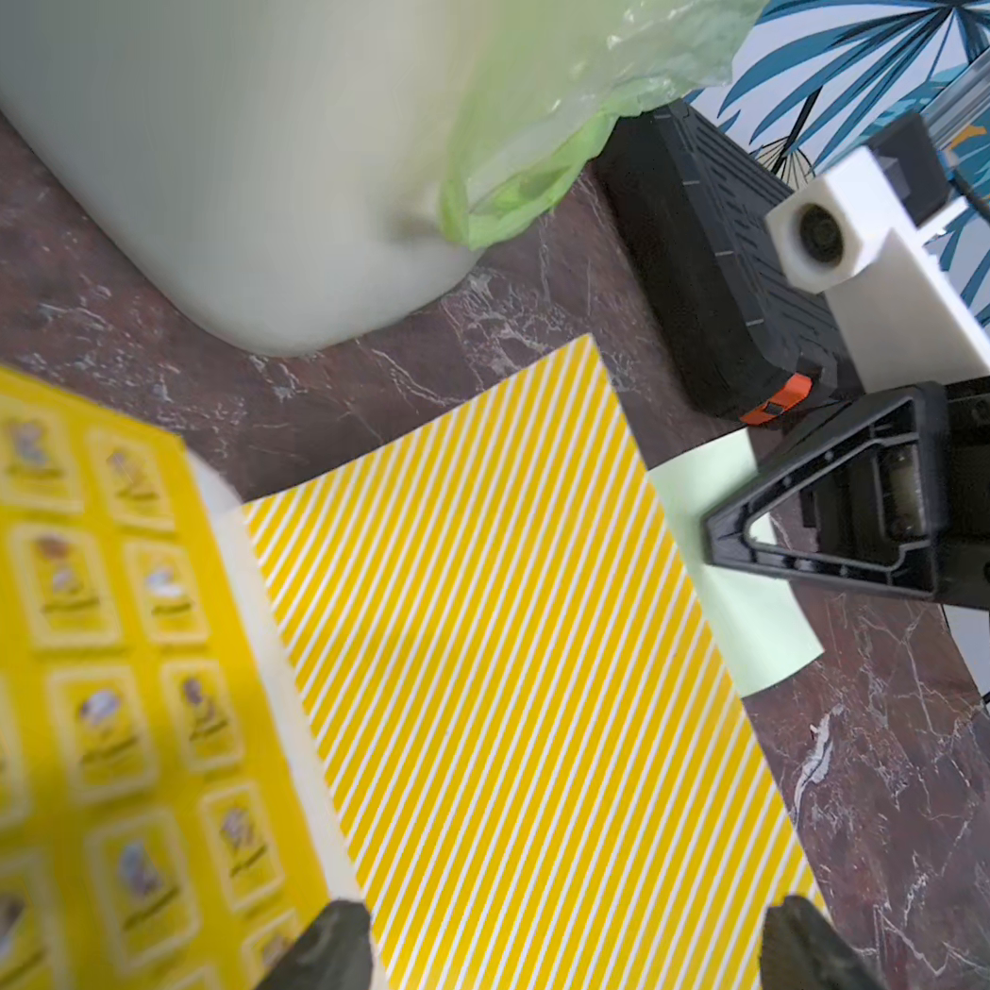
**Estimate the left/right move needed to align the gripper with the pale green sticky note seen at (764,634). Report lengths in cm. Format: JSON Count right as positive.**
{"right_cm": 6.6}

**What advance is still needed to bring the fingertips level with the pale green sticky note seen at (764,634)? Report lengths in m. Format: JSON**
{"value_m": 0.114}

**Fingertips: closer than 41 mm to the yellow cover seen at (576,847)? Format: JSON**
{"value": false}

